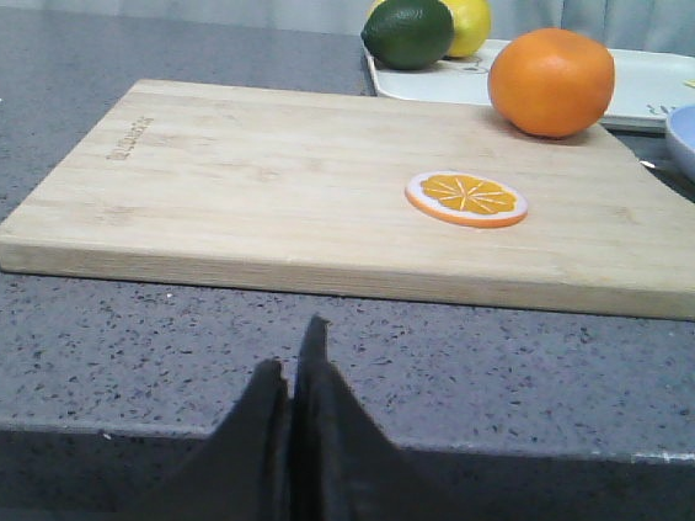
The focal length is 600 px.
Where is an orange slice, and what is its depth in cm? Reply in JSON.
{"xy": [458, 197], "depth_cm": 29.3}
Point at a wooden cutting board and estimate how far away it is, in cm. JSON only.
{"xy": [201, 184], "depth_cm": 29.6}
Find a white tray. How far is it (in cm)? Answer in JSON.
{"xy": [652, 80], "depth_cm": 61.2}
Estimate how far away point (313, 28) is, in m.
0.73
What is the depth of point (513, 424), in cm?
19.4
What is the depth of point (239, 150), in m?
0.34
